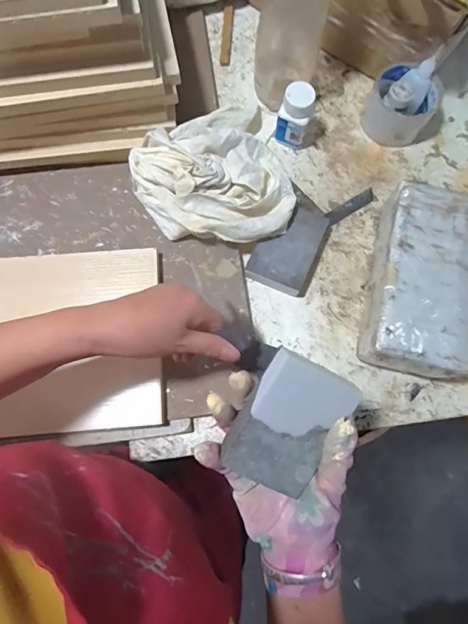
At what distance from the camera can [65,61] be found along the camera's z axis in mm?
388

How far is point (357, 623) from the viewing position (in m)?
1.18

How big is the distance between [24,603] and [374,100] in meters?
0.59

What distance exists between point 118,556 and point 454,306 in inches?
14.73

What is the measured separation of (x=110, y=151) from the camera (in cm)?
47.7

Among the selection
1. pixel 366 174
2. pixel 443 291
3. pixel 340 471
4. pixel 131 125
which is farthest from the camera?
pixel 366 174

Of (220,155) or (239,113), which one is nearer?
(220,155)

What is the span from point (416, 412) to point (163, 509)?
30.2 cm

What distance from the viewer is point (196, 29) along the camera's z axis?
0.56m

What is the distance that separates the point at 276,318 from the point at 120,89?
0.30 m

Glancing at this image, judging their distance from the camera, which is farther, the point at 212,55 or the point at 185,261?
the point at 212,55

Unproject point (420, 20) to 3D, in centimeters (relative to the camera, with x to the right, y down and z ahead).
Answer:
(21.7, -34.0, 45.7)

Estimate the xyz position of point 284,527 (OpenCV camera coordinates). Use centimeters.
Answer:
(3.9, 16.7, 30.3)

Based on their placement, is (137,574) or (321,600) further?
(321,600)

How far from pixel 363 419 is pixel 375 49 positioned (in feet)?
1.57

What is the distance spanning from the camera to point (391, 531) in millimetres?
1275

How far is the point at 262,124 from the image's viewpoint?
20.97 inches

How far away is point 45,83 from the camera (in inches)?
15.41

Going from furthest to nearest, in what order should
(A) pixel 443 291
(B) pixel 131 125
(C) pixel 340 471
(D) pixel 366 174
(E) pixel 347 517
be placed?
(E) pixel 347 517 → (D) pixel 366 174 → (B) pixel 131 125 → (A) pixel 443 291 → (C) pixel 340 471

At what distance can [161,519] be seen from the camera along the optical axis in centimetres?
27.9

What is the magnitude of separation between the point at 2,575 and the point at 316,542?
0.698 feet

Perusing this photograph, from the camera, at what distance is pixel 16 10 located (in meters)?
0.32

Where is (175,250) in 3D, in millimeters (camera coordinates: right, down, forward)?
(-71, -75, 474)
